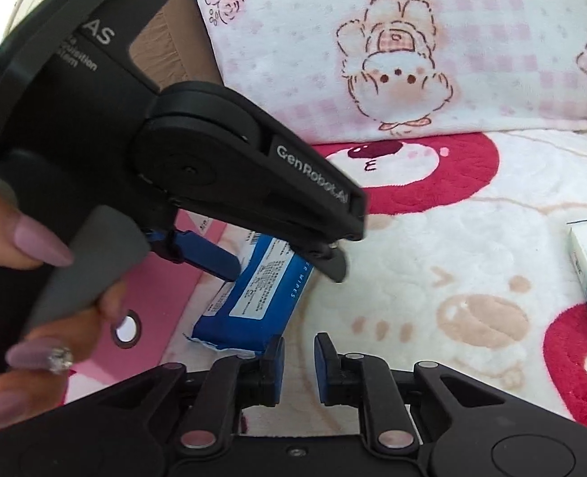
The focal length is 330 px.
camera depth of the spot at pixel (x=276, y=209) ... 11.3 cm
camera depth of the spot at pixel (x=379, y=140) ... 31.1 cm
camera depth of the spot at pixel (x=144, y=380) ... 7.5 cm
